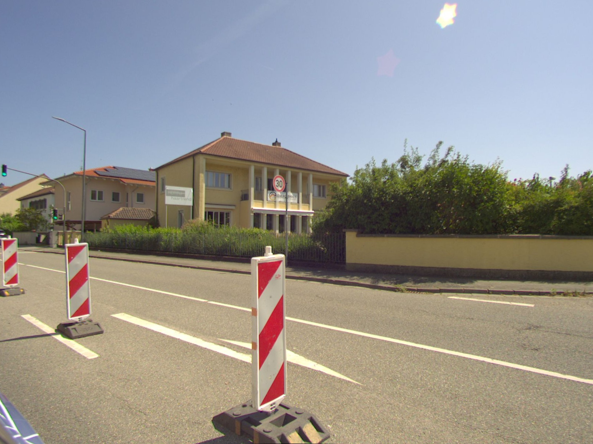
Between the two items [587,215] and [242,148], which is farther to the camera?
[242,148]

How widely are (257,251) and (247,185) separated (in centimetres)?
1583

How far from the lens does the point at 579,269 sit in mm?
9630

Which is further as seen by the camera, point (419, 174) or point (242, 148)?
point (242, 148)

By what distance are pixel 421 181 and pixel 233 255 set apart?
30.0ft

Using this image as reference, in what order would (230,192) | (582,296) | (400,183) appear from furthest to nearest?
1. (230,192)
2. (400,183)
3. (582,296)

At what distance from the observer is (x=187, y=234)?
19705mm

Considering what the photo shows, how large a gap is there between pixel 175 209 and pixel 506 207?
81.2ft

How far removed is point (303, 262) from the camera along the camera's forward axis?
13470mm

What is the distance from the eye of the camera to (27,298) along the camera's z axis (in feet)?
26.3

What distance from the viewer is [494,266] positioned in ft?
32.9

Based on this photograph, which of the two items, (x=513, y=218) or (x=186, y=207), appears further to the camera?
(x=186, y=207)

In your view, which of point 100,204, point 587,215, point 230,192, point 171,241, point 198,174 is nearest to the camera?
point 587,215

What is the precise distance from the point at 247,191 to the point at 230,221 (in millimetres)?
2884

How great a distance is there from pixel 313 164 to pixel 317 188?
89.2 inches

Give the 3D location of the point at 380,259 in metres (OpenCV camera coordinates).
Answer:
(2.58, 1.12, 11.35)

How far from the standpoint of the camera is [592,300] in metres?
7.17

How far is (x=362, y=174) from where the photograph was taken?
12.2m

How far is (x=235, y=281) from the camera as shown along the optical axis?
10.7m

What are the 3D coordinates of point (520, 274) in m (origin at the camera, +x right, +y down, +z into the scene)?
(5.93, 1.36, 9.83)

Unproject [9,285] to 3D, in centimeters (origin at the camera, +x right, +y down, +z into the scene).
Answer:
(-767, 166, 982)

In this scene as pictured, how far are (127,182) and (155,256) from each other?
69.4 feet

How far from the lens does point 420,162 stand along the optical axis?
1122 cm
